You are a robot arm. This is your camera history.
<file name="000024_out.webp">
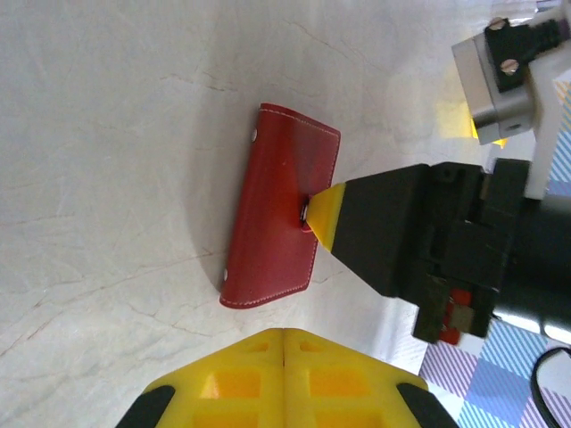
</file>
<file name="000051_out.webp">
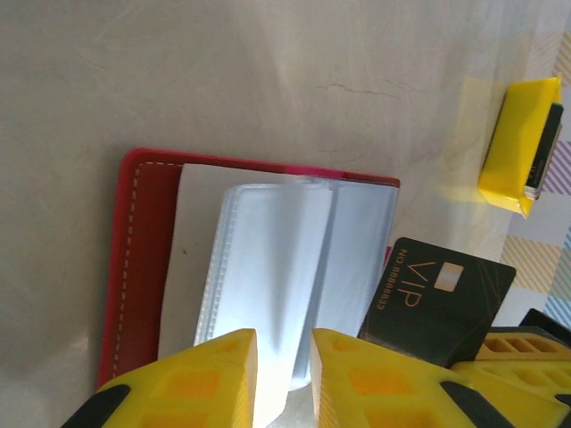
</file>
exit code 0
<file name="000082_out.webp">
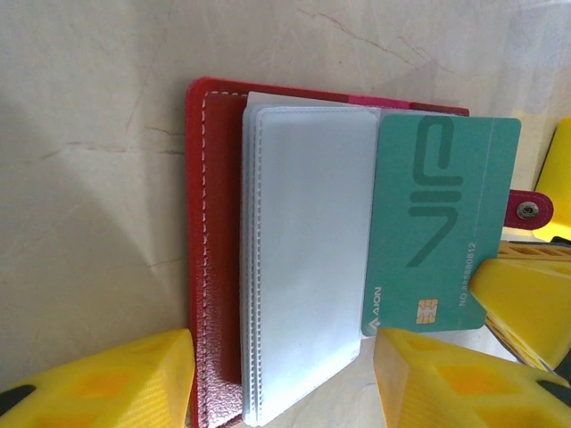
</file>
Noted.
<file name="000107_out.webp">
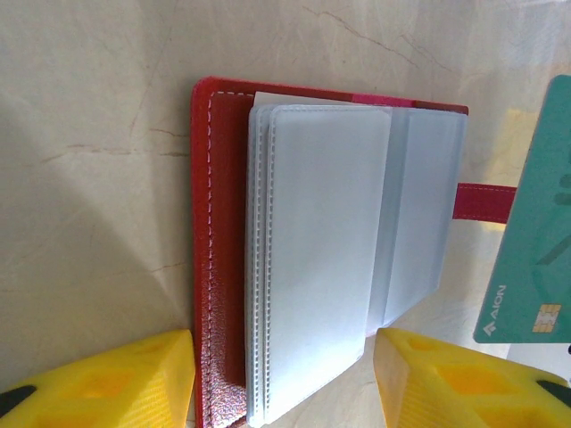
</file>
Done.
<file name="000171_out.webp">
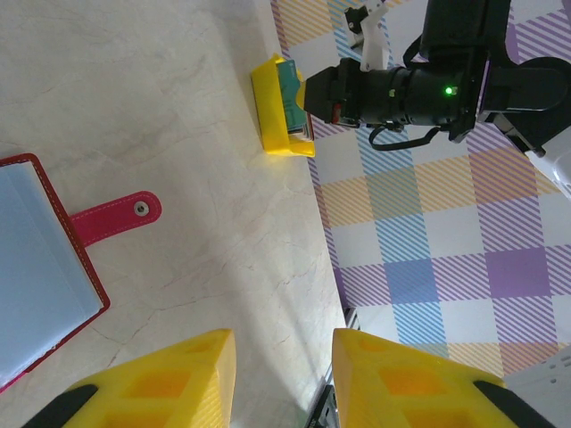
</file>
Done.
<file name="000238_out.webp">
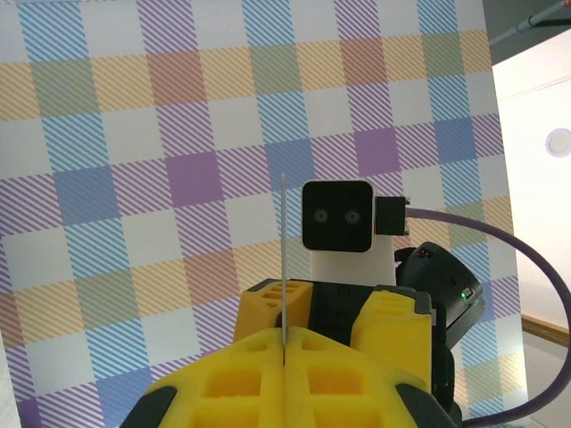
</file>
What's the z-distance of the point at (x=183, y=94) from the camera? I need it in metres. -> 0.608 m
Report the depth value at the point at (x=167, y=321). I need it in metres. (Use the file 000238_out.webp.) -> 0.608 m
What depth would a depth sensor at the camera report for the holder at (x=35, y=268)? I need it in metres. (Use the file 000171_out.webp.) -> 0.183 m
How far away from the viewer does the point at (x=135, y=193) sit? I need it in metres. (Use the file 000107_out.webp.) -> 0.074 m
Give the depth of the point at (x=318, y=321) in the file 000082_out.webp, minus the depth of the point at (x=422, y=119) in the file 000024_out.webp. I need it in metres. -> -0.226 m
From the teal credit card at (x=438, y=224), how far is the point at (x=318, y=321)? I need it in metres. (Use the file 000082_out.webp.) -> 0.058 m
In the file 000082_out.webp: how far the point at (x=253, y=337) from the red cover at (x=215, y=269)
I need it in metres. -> 0.024 m
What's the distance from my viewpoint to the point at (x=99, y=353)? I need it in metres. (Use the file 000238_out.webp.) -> 0.583 m
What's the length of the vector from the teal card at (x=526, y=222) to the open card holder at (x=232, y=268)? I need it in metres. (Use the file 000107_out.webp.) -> 0.091 m
